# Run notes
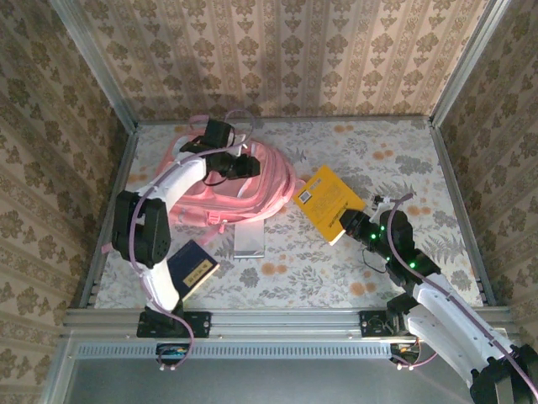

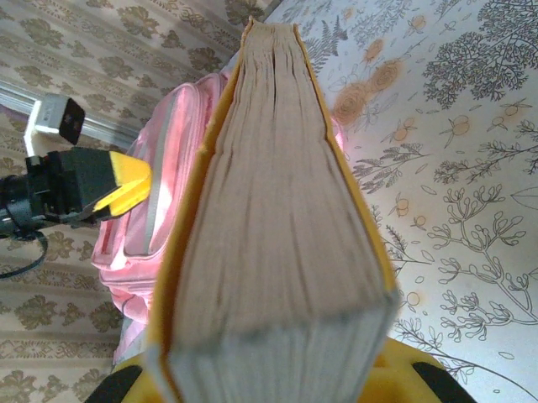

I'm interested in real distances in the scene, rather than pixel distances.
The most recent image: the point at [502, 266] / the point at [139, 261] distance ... 34.9 centimetres
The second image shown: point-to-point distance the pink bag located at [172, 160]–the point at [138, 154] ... 17.9 centimetres
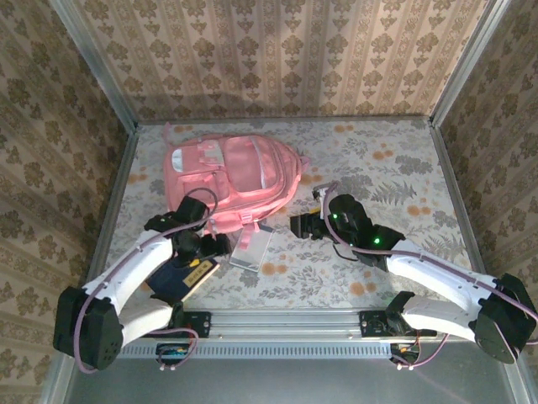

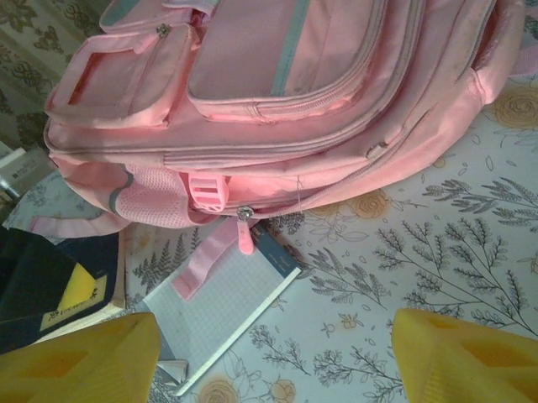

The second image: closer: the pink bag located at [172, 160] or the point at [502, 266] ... The point at [502, 266]
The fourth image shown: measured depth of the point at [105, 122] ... 29.2 centimetres
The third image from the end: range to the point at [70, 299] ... 71.7 centimetres
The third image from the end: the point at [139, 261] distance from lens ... 38.3 centimetres
